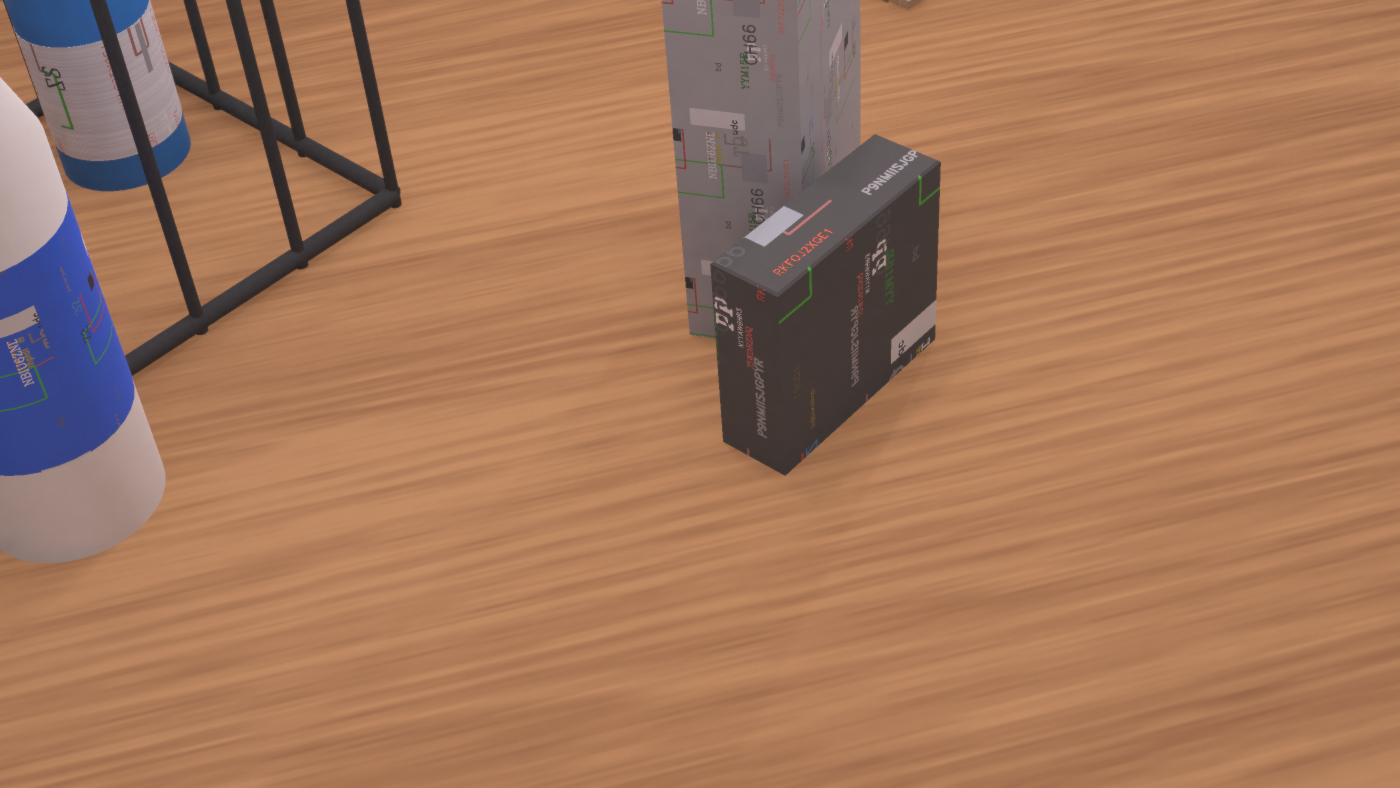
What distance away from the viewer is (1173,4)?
0.813 meters

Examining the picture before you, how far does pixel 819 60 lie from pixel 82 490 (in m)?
0.270

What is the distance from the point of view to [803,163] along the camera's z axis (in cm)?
61.1

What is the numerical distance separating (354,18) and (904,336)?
228 millimetres

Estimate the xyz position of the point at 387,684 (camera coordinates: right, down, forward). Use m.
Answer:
(-0.093, 0.087, 0.567)

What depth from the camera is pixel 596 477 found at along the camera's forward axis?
625 mm

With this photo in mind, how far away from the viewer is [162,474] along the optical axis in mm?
633

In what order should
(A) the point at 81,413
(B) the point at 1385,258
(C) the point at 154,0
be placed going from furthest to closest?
1. (C) the point at 154,0
2. (B) the point at 1385,258
3. (A) the point at 81,413

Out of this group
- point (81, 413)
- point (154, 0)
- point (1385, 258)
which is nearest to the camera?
point (81, 413)

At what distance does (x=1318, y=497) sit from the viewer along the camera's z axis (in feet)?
1.966

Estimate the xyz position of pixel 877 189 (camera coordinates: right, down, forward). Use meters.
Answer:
(0.056, -0.065, 0.602)

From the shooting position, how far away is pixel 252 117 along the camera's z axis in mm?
779

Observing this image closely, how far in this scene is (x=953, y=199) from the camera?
0.723m

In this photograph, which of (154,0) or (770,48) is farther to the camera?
(154,0)

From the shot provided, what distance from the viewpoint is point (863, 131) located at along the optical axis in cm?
75.9

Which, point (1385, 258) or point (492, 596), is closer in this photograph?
point (492, 596)

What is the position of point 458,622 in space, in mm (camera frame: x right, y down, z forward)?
(-74, 70, 583)

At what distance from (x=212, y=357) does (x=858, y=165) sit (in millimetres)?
244

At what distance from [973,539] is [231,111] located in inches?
14.77

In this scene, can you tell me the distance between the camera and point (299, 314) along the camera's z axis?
0.696m

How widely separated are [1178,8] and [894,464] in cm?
30.1

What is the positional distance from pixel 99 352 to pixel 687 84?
0.199 metres

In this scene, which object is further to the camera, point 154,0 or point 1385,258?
point 154,0
